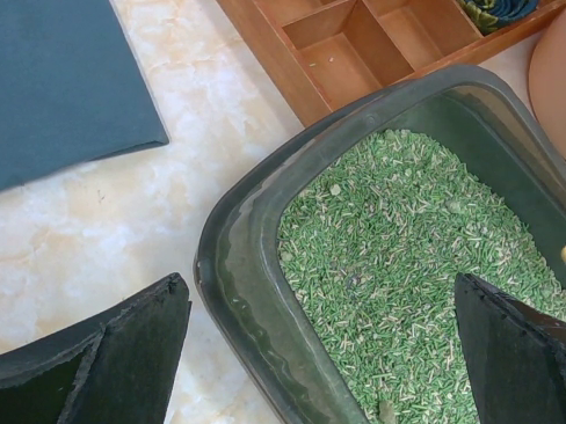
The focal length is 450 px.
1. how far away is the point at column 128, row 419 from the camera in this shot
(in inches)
Looks like 4.1 inches.
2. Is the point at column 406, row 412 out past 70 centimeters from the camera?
no
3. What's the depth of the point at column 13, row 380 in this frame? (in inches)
About 2.8 inches from the camera.
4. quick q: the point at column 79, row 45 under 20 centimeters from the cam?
no
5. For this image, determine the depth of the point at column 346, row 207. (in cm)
Its depth is about 34.5 centimeters.
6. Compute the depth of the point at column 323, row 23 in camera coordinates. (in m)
That's 0.384 meters.
